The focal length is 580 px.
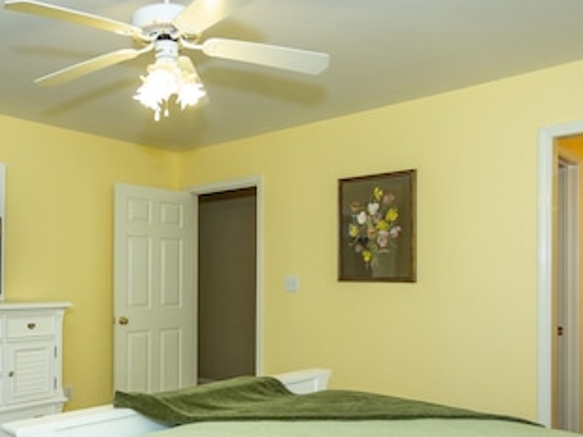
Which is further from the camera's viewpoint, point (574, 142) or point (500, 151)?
point (574, 142)

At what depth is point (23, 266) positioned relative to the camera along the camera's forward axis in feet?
12.6

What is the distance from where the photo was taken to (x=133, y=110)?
3797mm

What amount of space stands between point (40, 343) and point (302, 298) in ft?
5.99

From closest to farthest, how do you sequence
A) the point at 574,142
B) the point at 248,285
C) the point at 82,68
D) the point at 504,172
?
the point at 82,68, the point at 504,172, the point at 574,142, the point at 248,285

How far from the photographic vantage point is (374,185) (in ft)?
12.8

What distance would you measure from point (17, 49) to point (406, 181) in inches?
91.8

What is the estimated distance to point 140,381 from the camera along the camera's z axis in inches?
174

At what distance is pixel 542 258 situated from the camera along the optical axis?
10.8ft

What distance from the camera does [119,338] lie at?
4.32m

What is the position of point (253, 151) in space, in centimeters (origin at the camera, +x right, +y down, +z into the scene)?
(-31, -50, 456)

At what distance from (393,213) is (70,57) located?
6.92ft

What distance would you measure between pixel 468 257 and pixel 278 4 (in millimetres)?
1865

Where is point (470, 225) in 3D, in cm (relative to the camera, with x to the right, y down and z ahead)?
(100, 5, 356)

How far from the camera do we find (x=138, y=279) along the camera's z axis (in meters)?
4.48

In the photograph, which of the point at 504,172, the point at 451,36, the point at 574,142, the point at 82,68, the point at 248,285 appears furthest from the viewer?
the point at 248,285

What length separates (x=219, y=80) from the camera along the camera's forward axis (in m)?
3.33

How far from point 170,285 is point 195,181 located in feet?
2.98

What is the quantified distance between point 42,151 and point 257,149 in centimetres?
159

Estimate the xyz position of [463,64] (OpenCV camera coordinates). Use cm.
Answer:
(85, -77, 326)

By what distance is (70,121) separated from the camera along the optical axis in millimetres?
4014

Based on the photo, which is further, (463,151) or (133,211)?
(133,211)
